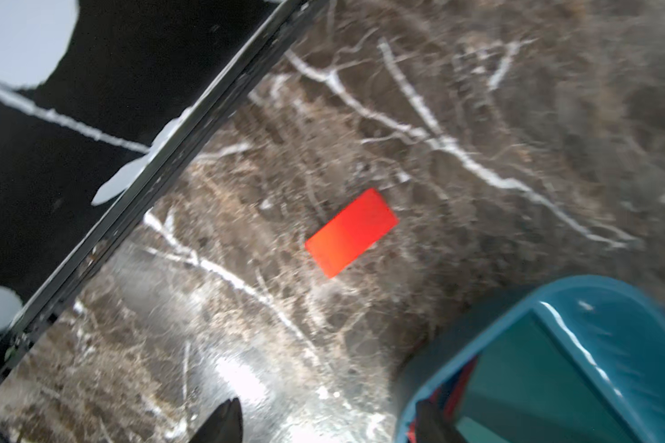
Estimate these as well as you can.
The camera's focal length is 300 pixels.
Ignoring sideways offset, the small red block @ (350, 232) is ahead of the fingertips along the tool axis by 5 inches.
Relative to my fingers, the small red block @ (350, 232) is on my right.
